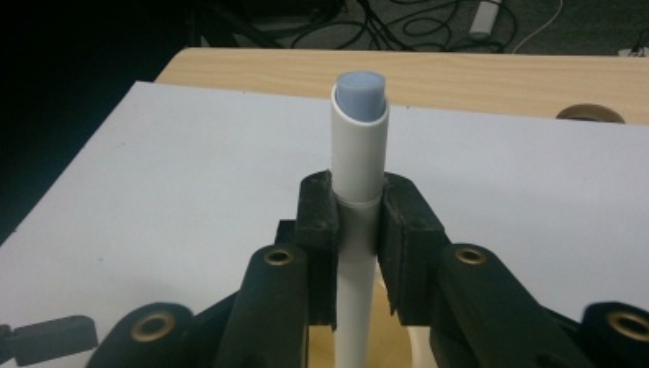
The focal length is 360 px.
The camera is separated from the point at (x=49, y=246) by 38.1 centimetres.
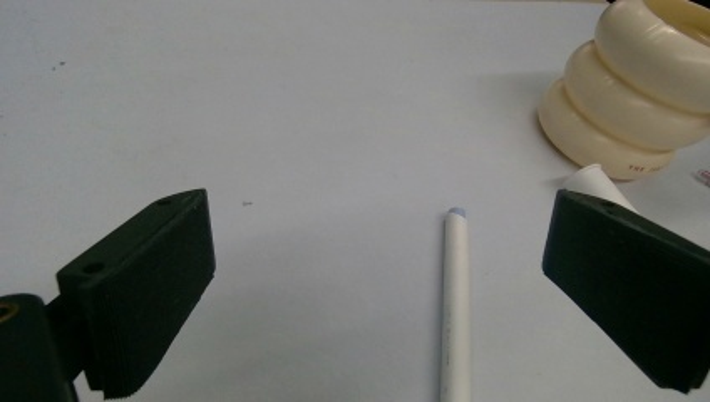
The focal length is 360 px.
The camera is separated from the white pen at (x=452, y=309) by 17.4 centimetres.
